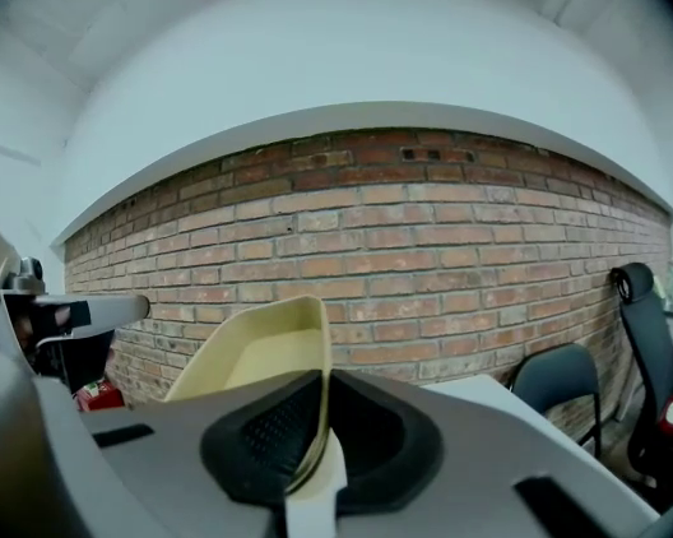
From the camera's point of view, how much farther is point (291, 156) than point (256, 356), in cm?
~32.0cm.
Could you estimate how far point (356, 315) is from the camera, in cm?
~46.4cm.
Is point (348, 177) out past 30cm from the camera?
Yep.
Calculate the distance from point (256, 356) to point (291, 156). Use cm.
~51.7cm.
distance camera point (292, 228)
Use cm.
~48.5cm.
How far is point (293, 227) from where the picture was taken, in cm?
~48.5cm.
Can you measure point (293, 227) to point (417, 258), in cm?
~32.2cm.
What is the depth value of point (417, 258), in cm?
~45.8cm.
